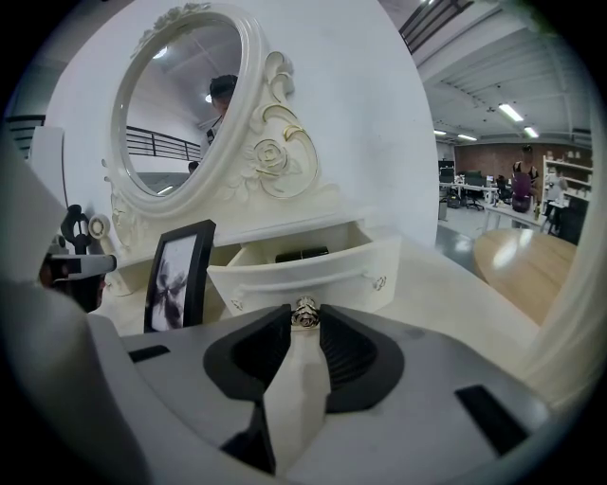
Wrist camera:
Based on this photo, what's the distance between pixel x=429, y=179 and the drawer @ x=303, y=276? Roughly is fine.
Roughly 43 cm in a straight line.
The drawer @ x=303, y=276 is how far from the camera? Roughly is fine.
It's roughly 12 cm from the lens.
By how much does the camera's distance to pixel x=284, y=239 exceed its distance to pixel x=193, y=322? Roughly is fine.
Something like 7 cm.
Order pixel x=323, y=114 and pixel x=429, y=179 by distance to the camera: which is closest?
It's pixel x=323, y=114.
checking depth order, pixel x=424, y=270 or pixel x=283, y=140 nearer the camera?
Pixel x=424, y=270, by the look of it.
